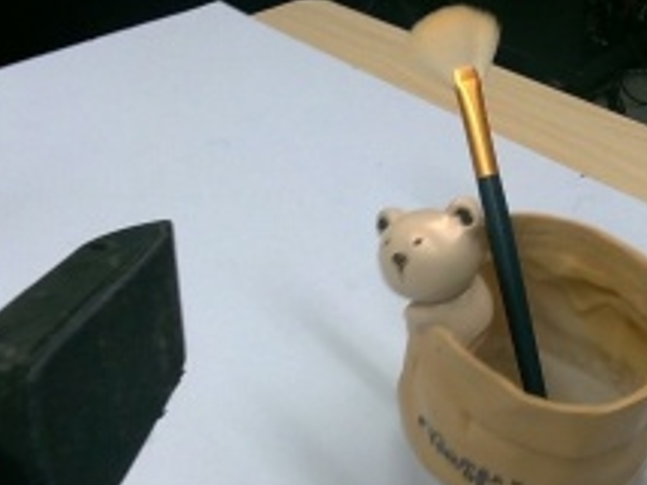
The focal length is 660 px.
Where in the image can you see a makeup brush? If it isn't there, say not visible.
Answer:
[504, 260]
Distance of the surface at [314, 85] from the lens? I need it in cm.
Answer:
Its depth is about 46.1 centimetres.
